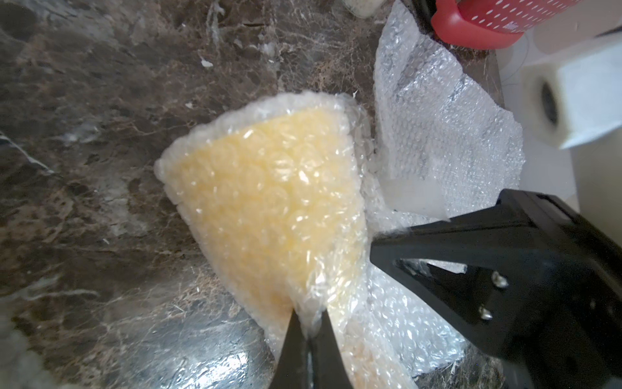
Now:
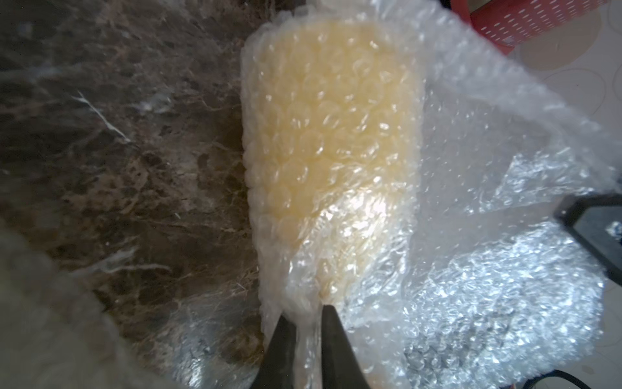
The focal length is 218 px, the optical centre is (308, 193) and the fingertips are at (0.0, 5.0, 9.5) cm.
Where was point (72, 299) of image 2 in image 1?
out of view
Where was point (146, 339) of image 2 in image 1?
[71, 363]
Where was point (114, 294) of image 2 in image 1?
[36, 320]
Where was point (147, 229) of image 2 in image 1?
[73, 256]
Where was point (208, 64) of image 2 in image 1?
[140, 89]
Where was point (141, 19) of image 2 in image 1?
[64, 54]
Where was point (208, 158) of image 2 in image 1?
[140, 182]
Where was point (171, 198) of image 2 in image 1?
[98, 224]
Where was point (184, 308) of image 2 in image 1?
[113, 332]
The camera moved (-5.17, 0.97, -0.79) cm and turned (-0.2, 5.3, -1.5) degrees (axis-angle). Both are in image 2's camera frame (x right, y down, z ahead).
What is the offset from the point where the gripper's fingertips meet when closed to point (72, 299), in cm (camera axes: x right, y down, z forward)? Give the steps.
In image 1: out of view, so can't triangulate
Depth: about 9.2 cm
Right of the camera: about -9.9 cm
Down from the camera: about 4.2 cm
Offset = (right, down, depth) - fingertips = (-9.9, 4.2, 9.2) - (0.0, 5.0, 9.5) = (-9.9, -0.8, -0.3) cm
Is that point where the fingertips would close? no
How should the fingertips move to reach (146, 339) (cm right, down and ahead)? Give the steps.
In image 1: (71, 363)
Lens distortion: small
Corrected for the turn = (71, 363) rotated by (0.2, -5.3, 1.5) degrees = (18, 374)
Disparity in x = 18 - 146 = -128 px
Pixels from centre = 18 - 308 = -290 px
Depth = (focal length * move right - pixels from centre * move ahead) / disparity = (218 * (-5.17) - (-290) * (-0.79)) / (-128) = (-1127.06 - 229.1) / (-128) = -1356.16 / (-128) = 10.6 cm
Right of the camera: about -7.9 cm
Down from the camera: about 6.6 cm
Offset = (right, down, depth) - fingertips = (-7.9, 6.6, 10.6) - (0.0, 5.0, 9.5) = (-7.9, 1.6, 1.1) cm
Is that point where the fingertips would close? no
